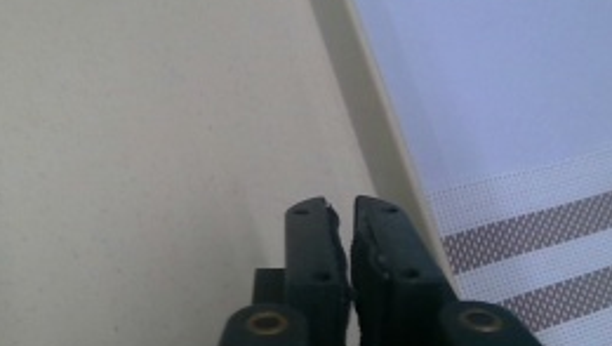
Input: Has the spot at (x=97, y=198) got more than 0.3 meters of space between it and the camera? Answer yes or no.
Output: no
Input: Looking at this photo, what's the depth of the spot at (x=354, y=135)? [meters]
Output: Roughly 0.153 meters from the viewpoint.
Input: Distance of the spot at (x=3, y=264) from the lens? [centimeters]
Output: The depth is 12.1 centimeters.
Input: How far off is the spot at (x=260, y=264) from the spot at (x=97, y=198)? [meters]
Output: About 0.045 meters.
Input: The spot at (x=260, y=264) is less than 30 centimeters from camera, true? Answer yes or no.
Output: yes
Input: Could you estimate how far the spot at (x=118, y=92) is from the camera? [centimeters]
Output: 14.2 centimeters or so.
